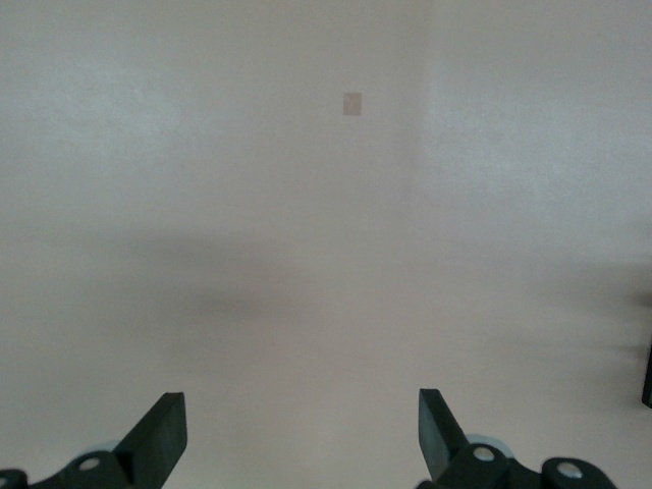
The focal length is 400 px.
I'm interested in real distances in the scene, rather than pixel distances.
Distance from point x=287, y=95 to point x=50, y=281?

45.2 centimetres

Could you estimate how far point x=394, y=129 is from the camera?

53.3 centimetres

Of point x=504, y=30 and point x=50, y=281, is the latter farther from the camera? (yes/no)

yes

how far away is point x=287, y=95 from the camera in this shot

53.4 centimetres

Is it more than 40 centimetres from the camera to point x=580, y=219? (yes/no)

yes

Estimate, in the real 3D scene, the distance from point x=509, y=93 to point x=504, y=30.

7.9 centimetres

Work out how far point x=509, y=93 is from the camera's viewpoint.

51.8 centimetres

